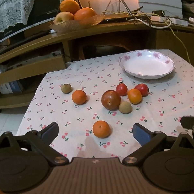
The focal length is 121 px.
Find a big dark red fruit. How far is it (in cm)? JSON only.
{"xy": [110, 100], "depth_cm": 24.3}
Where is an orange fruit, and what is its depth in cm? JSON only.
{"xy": [134, 95], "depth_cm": 25.0}
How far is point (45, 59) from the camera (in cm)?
44.2
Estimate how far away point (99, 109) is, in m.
0.266
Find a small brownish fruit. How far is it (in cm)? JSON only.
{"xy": [66, 88], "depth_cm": 32.3}
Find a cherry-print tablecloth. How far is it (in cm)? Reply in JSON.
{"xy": [78, 119], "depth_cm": 25.2}
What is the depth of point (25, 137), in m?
0.082
